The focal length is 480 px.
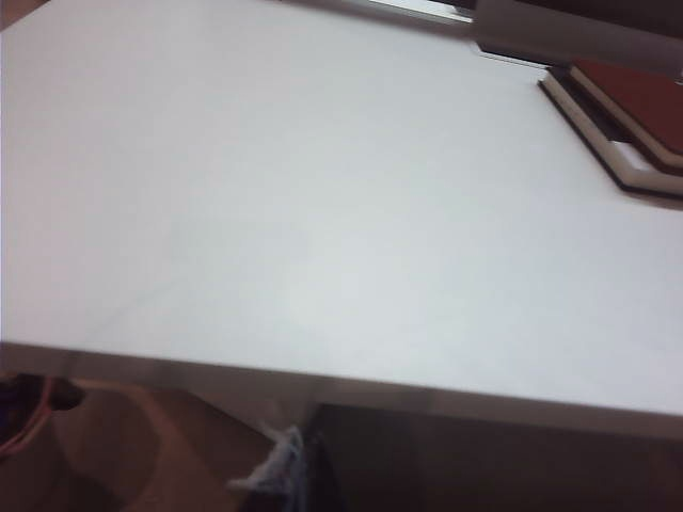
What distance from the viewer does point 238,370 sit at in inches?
9.25

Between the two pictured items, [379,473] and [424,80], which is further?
[379,473]

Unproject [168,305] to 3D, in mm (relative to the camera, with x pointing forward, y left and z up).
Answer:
(252, 95, -25)

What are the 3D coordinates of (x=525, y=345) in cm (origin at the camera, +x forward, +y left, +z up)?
(28.2, -10.2, -5.1)

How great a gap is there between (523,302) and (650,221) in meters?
0.20

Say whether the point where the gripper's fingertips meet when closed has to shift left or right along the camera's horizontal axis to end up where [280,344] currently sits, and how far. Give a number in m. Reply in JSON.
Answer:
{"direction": "left", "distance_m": 0.027}

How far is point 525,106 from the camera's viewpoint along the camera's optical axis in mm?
561

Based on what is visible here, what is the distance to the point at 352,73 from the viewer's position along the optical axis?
532 mm

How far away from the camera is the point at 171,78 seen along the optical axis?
0.44 metres

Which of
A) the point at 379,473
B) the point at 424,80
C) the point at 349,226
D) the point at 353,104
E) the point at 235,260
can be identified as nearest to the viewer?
the point at 235,260

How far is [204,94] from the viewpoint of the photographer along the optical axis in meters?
0.43

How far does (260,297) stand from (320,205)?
9.8 centimetres

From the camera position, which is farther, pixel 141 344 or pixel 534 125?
pixel 534 125

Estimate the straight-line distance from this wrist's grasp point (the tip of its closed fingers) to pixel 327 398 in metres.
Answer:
0.15

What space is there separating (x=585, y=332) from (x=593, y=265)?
75mm

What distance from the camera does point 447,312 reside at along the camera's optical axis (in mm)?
290

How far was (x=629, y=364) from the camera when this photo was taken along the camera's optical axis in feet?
0.95

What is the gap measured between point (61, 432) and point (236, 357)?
87.1 cm

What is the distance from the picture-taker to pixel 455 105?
0.53 meters

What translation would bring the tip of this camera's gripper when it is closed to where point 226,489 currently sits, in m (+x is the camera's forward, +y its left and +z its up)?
(0.791, 0.216, -0.384)

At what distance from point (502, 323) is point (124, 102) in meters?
0.33

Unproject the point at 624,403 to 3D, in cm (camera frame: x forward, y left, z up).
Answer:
(26.5, -14.9, -8.0)

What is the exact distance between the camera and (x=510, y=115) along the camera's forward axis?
20.99 inches

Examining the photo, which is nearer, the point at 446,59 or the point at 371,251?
the point at 371,251

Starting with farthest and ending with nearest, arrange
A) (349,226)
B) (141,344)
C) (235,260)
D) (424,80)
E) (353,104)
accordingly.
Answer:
(424,80) > (353,104) > (349,226) > (235,260) > (141,344)

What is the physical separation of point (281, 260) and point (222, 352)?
7.4 cm

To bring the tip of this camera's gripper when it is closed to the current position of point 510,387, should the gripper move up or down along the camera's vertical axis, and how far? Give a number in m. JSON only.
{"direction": "down", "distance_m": 0.031}
